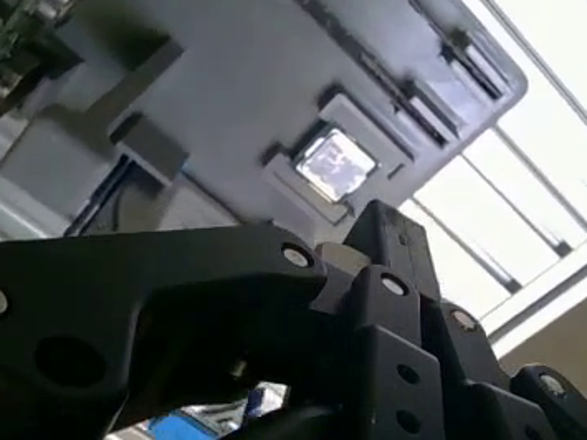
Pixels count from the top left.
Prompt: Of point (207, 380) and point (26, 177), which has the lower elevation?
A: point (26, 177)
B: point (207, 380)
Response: A: point (26, 177)

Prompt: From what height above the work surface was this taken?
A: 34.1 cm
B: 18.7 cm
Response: A: 34.1 cm

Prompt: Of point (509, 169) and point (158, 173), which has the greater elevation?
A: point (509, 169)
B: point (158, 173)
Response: B: point (158, 173)

